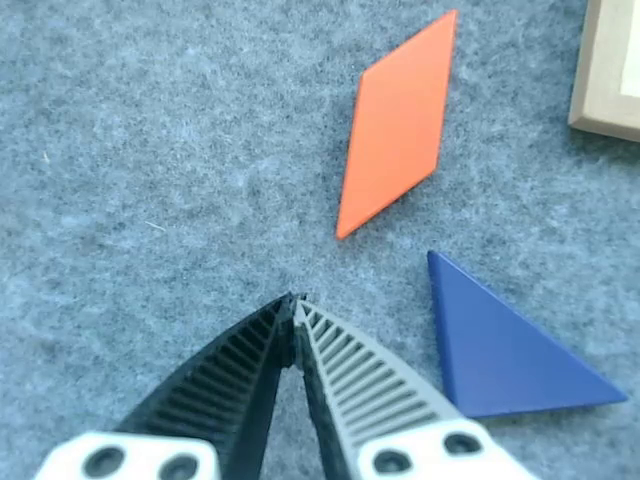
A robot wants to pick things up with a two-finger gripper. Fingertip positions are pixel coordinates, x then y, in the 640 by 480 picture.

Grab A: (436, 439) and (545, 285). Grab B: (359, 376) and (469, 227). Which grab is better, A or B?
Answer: A

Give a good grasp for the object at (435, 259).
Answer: [[434, 437], [547, 287]]

